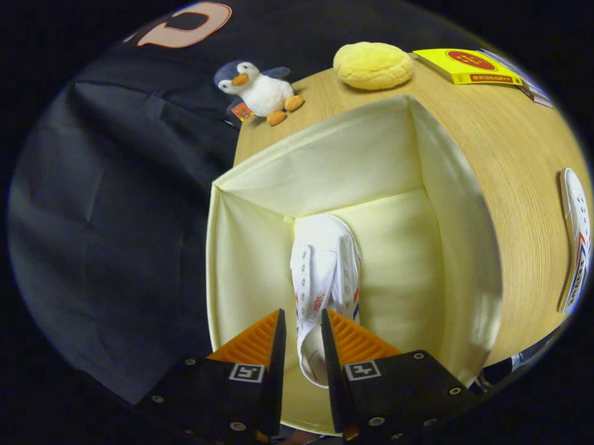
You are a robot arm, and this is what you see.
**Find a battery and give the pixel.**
No battery visible

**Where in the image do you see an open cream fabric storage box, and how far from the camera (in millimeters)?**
x=330, y=167, 171 mm

